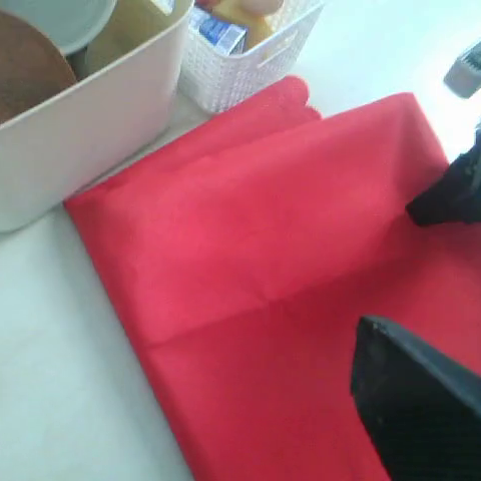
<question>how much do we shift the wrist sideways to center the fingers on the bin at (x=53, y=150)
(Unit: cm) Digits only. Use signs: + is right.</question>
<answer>-8.6</answer>
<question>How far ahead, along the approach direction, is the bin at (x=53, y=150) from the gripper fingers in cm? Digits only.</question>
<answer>24.9</answer>
